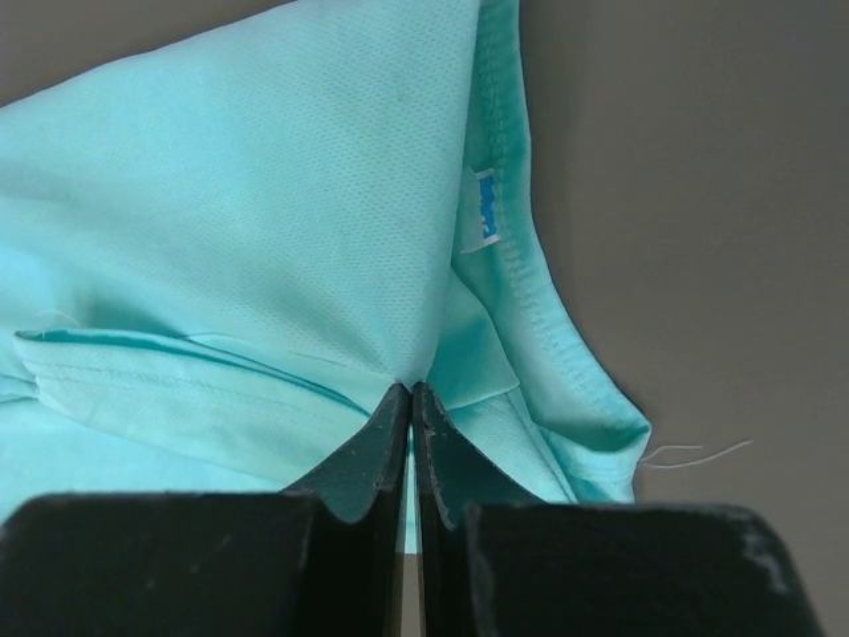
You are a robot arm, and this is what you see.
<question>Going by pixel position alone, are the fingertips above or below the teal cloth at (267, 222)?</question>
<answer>below</answer>
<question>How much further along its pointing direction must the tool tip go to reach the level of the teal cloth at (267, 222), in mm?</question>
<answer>56 mm</answer>
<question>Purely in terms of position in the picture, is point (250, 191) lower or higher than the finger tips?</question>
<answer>higher</answer>
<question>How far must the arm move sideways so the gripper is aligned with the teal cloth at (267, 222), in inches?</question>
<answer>left: 1.9 in</answer>
